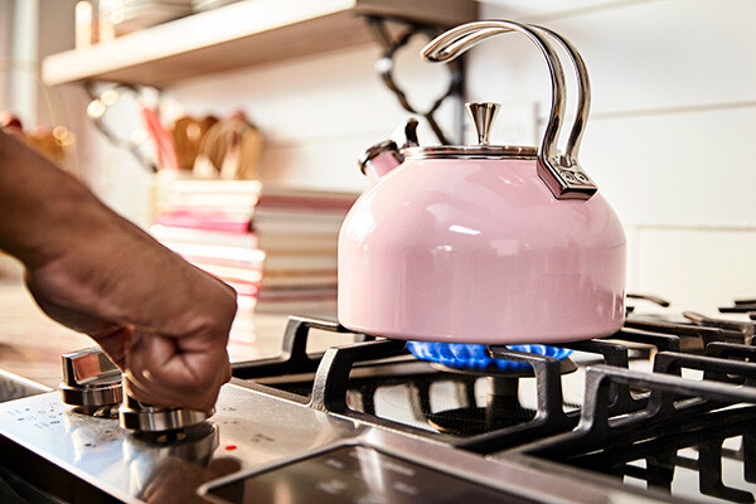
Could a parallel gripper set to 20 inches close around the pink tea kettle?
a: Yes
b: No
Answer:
a: Yes
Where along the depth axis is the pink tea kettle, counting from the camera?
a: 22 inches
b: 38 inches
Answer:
b: 38 inches
